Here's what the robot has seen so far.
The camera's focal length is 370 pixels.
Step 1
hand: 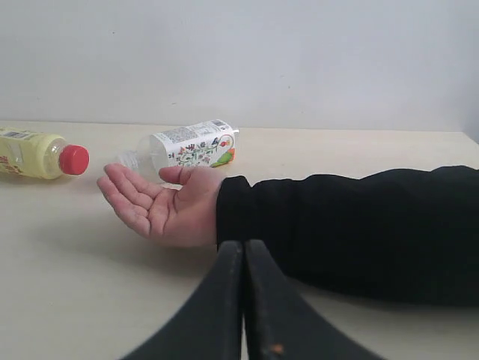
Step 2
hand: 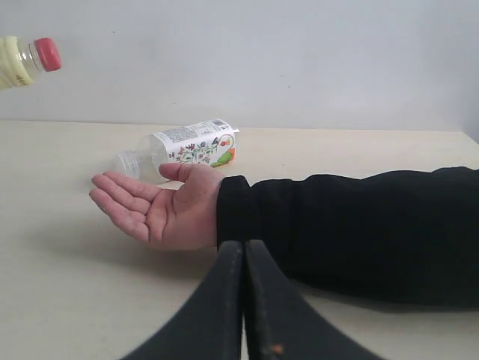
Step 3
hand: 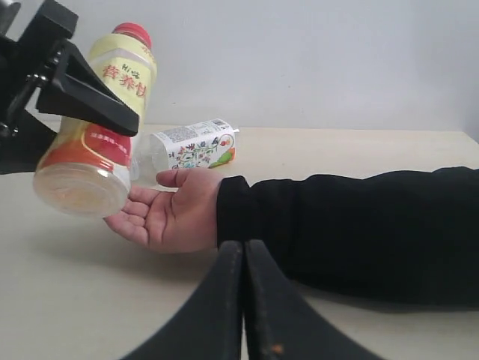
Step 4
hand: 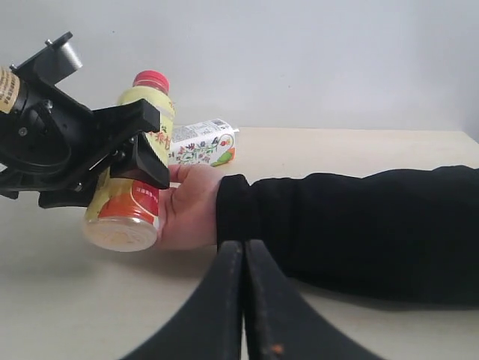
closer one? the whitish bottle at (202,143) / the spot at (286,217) spot at (286,217)
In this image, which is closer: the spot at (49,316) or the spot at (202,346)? spot at (202,346)
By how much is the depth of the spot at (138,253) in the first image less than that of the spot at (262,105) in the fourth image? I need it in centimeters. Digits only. 28.0
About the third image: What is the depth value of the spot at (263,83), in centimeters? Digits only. 65.4
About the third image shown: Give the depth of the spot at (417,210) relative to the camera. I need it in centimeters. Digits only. 29.0
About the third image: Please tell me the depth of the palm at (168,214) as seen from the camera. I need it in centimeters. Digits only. 34.6
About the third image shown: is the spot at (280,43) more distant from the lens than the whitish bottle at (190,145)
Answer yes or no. yes
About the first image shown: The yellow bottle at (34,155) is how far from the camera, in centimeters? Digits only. 47.1
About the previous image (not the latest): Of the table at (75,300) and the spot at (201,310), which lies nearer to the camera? spot at (201,310)
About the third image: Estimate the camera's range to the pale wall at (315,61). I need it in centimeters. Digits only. 62.7
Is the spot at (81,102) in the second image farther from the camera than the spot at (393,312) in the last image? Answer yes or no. yes
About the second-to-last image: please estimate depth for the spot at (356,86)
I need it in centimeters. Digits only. 64.9
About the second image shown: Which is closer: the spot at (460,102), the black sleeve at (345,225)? black sleeve at (345,225)
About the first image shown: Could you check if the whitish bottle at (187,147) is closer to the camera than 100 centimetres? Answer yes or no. yes
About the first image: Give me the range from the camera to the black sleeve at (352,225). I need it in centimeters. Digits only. 28.8
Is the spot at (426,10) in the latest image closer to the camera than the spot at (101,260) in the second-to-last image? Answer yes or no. no
